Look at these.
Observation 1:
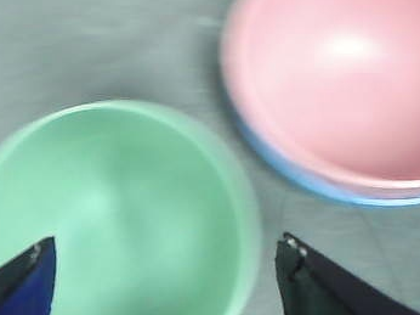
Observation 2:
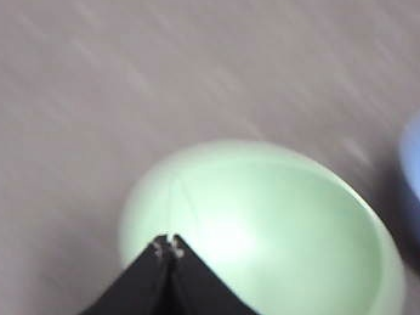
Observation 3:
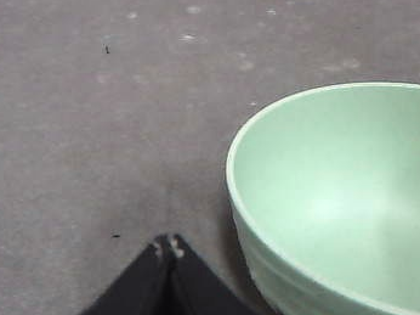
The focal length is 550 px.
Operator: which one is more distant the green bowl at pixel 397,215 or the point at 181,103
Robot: The point at 181,103.
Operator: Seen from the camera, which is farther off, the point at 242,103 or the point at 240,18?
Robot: The point at 240,18.
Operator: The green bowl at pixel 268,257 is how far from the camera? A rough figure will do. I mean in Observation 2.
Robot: 0.39 m.
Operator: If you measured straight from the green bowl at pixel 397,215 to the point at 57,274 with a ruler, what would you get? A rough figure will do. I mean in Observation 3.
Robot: 0.18 m.
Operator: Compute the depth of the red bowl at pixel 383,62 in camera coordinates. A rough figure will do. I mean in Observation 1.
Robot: 0.37 m.
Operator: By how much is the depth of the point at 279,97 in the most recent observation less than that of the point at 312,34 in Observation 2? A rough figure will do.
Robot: 0.18 m.
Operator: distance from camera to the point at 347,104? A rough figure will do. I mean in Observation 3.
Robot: 0.29 m.
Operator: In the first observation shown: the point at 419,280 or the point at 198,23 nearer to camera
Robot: The point at 419,280.
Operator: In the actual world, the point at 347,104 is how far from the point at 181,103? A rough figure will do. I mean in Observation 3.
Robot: 0.17 m.
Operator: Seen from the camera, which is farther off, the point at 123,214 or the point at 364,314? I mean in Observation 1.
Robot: The point at 123,214.
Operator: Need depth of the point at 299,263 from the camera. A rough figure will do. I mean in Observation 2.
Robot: 0.38 m.
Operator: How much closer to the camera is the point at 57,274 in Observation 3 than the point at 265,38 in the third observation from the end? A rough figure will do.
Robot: 0.05 m.
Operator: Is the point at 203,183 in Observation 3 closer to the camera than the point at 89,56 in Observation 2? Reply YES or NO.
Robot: YES.
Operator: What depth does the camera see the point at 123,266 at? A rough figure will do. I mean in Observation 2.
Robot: 0.40 m.
